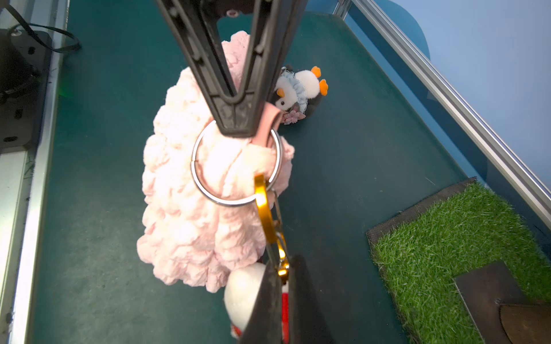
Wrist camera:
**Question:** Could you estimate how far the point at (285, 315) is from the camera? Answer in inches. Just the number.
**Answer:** 2.7

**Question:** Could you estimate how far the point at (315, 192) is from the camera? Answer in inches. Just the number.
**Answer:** 12.4

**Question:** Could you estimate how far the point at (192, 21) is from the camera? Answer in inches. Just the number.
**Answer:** 3.2

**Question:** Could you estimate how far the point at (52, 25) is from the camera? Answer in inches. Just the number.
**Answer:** 13.1

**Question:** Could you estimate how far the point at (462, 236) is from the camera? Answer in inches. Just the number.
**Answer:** 13.3

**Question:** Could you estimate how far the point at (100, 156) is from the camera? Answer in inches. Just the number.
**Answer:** 10.0

